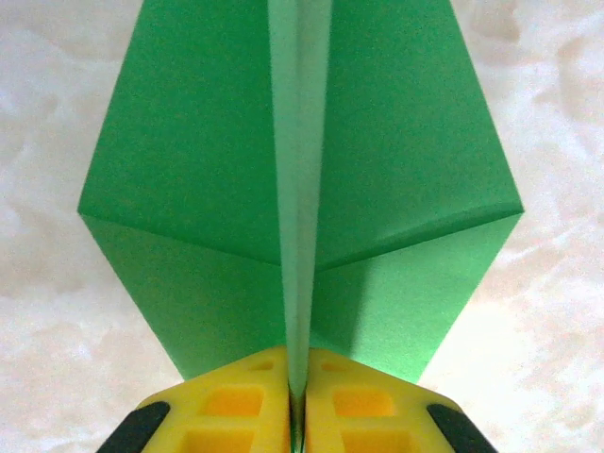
[request] Seen from the camera, which is farther off, the surface at [465, 374] or the surface at [183, 208]?
[reply] surface at [465, 374]
[request] What's the as-the-crow-flies distance from the surface at [188, 287] to the surface at [465, 374], in inches? Digits only.
[reply] 3.8
[request] Estimate depth: the surface at [79, 375]. Answer in inches. Digits only.
[reply] 4.7
[request] Can you tell if the surface at [454, 43] is more than 1 in away from the camera? Reply YES or NO.
[reply] YES
[request] Checking: how far is the surface at [108, 87] from my camera right now, in inches? Digits only.
[reply] 3.9
[request] What's the depth to the surface at [188, 287], in inches? Digits only.
[reply] 3.6
